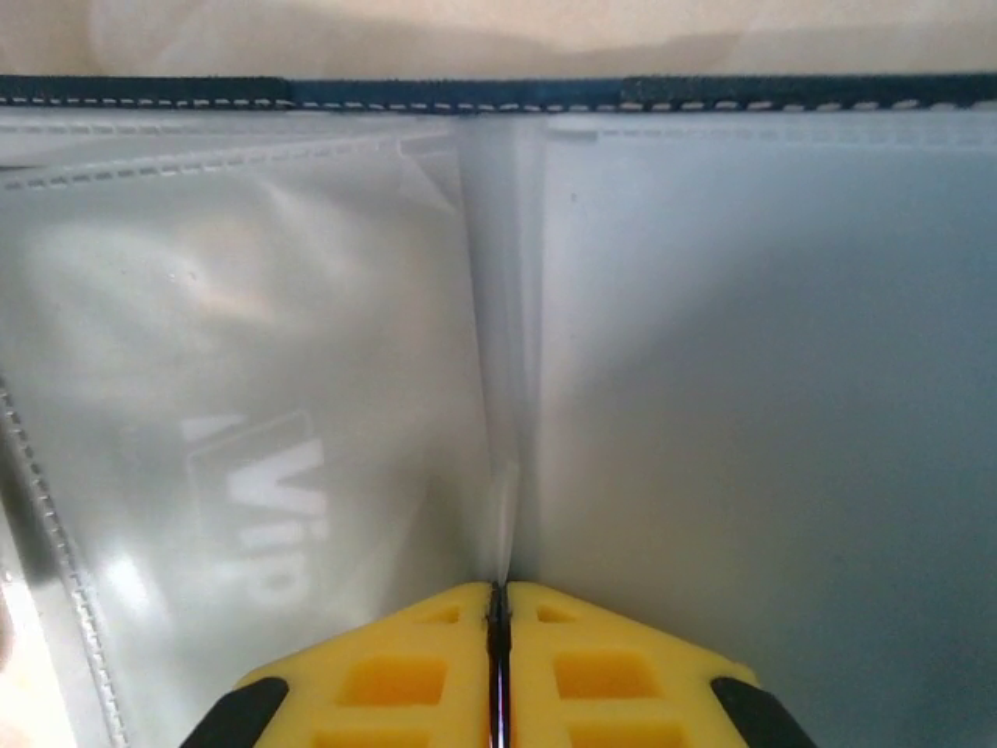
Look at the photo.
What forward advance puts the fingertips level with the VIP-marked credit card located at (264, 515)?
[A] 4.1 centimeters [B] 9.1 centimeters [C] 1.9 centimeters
C
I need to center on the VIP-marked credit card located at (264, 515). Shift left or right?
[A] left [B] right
A
